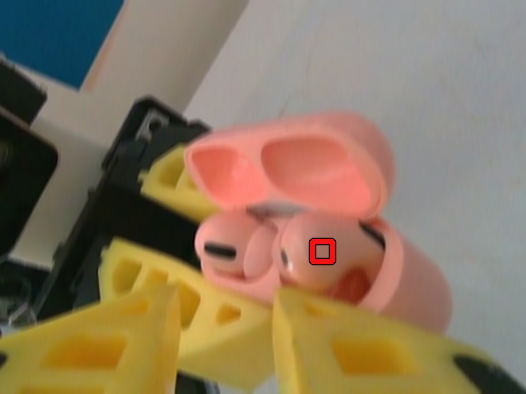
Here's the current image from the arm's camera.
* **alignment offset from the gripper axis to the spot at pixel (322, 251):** Right: 0.017 meters, up: 0.017 meters
